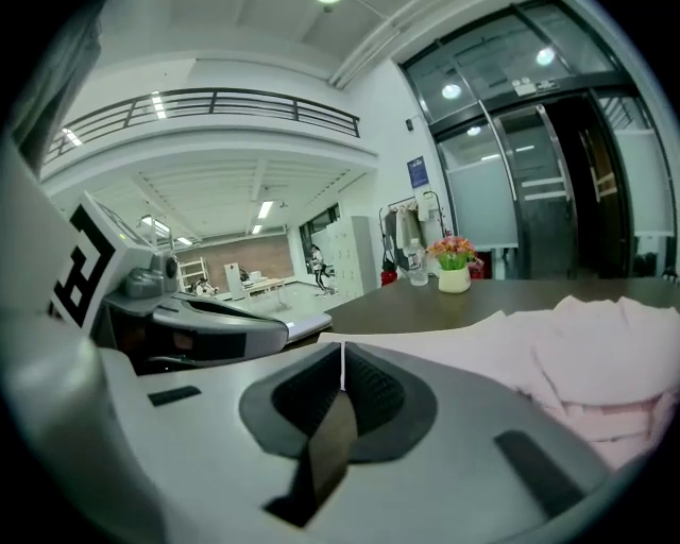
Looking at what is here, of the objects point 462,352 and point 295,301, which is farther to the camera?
point 295,301

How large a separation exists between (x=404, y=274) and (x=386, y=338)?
2.133 m

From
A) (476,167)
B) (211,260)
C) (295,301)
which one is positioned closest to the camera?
(476,167)

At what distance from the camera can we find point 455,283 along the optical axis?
47.2 centimetres

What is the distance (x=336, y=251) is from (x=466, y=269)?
3.131 meters

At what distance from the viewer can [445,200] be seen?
2.004m

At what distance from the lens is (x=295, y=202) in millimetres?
4546

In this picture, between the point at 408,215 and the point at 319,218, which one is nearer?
the point at 408,215

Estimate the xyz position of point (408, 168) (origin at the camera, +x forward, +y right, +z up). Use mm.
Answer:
(2213, 1052, 1545)

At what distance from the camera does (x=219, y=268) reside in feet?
17.857

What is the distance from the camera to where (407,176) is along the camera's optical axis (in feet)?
7.467

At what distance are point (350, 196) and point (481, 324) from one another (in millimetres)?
3635

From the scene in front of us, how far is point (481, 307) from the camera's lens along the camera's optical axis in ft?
1.102

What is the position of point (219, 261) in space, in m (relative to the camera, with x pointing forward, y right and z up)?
(5.445, -4.864, 0.148)

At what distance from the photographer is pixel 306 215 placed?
548.7cm

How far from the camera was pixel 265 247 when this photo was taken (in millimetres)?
6468

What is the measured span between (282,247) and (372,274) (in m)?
5.013

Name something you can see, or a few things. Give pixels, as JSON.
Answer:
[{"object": "robe", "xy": [574, 350]}]
